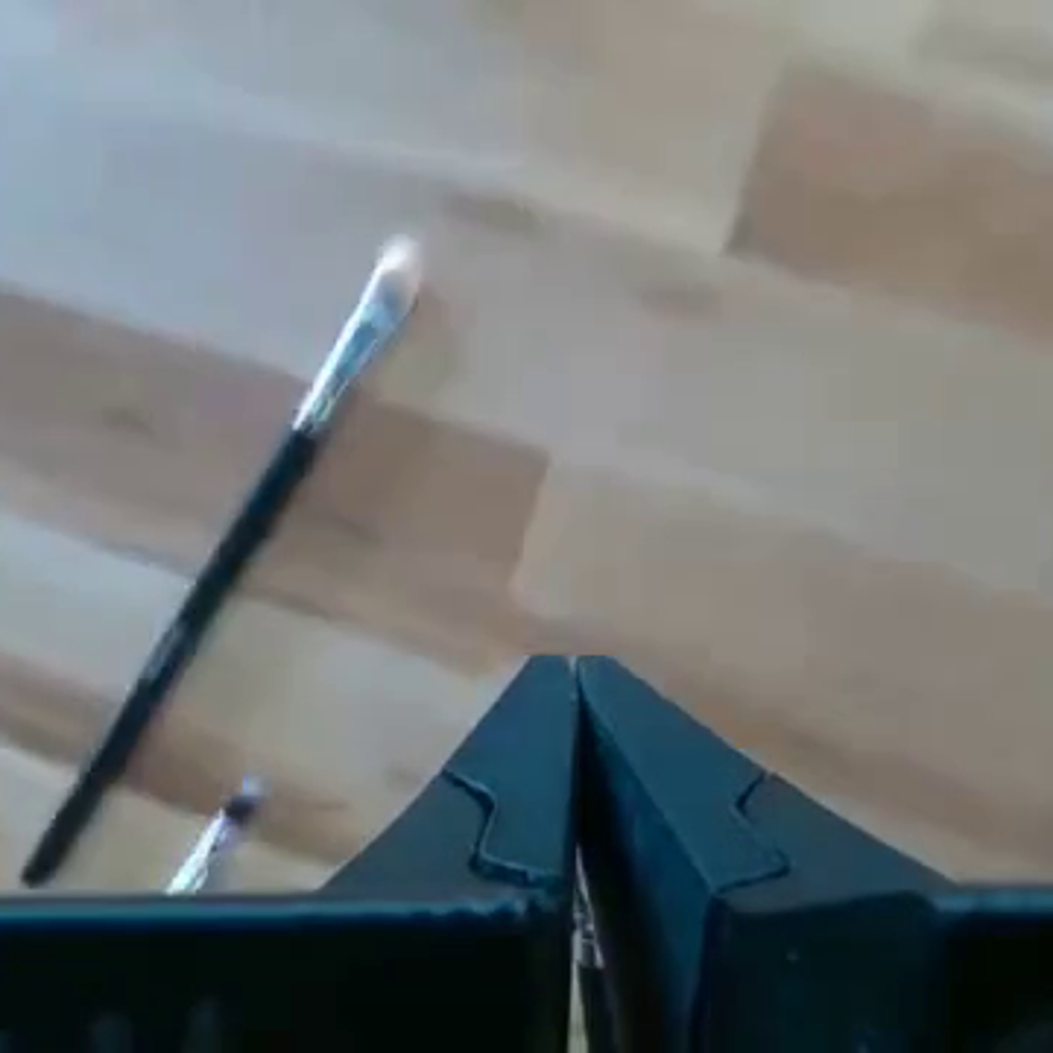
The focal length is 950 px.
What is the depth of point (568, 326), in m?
0.176
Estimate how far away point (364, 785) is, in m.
0.178
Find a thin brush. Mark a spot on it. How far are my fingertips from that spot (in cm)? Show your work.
Where the fingertips would meet: at (587, 691), depth ≈ 10.9 cm
Thin brush: at (390, 293), depth ≈ 18.1 cm
Ahead = object depth − fingertip depth = 18.1 − 10.9 = 7.2 cm
Right of the fingertips ≈ -3.0 cm
Down from the fingertips ≈ -6.3 cm
Distance = √(ahead² + right² + down²) = √(7.2² + (-3.0)² + (-6.3)²) = 10.0 cm
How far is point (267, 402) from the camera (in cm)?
18.3
